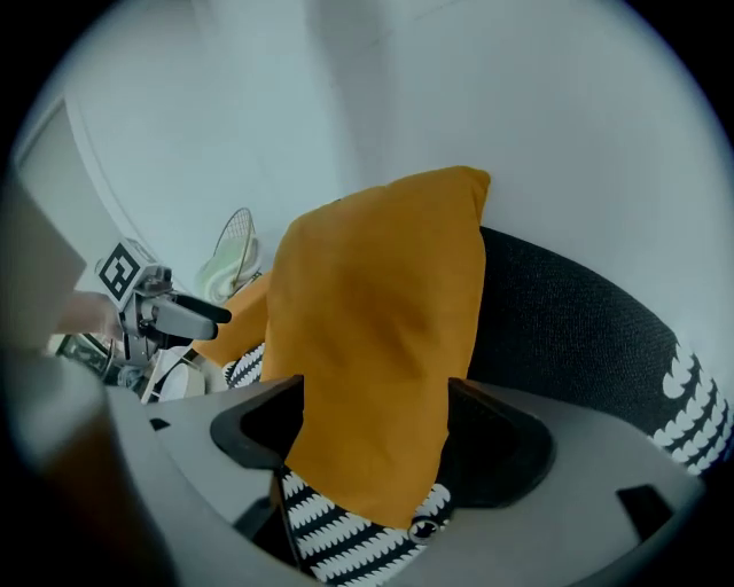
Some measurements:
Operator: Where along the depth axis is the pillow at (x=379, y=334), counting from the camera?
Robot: 16.1 centimetres
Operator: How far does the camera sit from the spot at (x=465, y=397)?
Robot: 6.4 centimetres
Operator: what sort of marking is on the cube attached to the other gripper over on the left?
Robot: it has a blocky black and white square marker on it, like a tracking tag.
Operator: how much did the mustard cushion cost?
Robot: can't tell that from the photo
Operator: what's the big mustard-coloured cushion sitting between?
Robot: it's between the two black fingers of the gripper.
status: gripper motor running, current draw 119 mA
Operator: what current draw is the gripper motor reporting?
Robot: 119 mA
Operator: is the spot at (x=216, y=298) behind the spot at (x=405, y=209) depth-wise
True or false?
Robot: true
